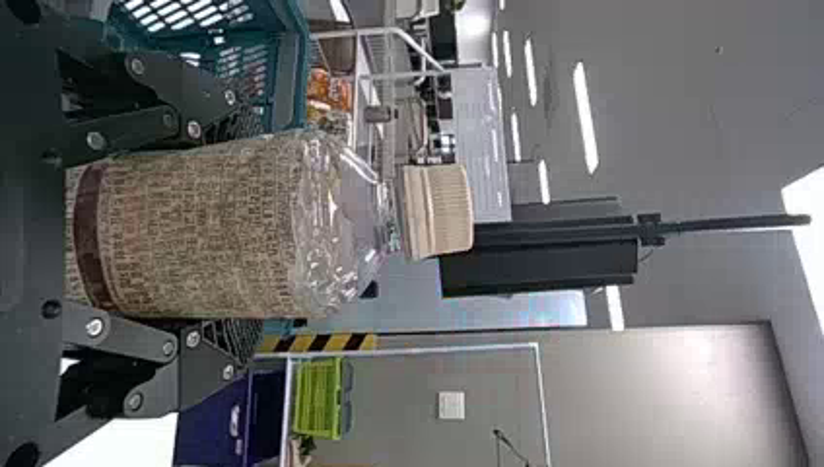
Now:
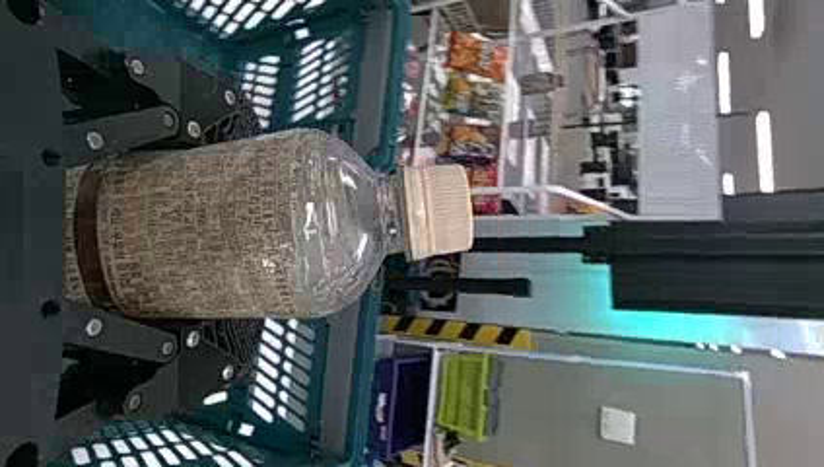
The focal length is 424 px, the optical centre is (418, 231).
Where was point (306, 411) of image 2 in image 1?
hidden
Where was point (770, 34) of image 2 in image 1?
[541, 103]
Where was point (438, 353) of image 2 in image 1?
[291, 362]
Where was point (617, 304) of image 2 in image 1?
[447, 295]
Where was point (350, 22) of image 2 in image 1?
[264, 37]
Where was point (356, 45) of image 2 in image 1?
[271, 56]
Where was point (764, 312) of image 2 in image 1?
[541, 286]
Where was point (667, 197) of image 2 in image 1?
[476, 205]
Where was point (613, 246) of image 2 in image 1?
hidden
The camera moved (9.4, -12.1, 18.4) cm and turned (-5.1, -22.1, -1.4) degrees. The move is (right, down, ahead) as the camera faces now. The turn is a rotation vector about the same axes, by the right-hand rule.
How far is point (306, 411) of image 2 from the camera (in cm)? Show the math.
Same point in image 1: hidden, so can't triangulate
Depth by eye ≈ 35.9 cm
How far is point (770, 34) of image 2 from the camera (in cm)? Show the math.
Same point in image 1: (541, 103)
Lens distortion: small
With the camera's turn undone = (541, 103) rotated by (5.1, 22.1, 1.4) degrees = (767, 31)
Shift in x = 767 - 770 = -3 px, too small to triangulate
Depth by eye ≈ 487.6 cm
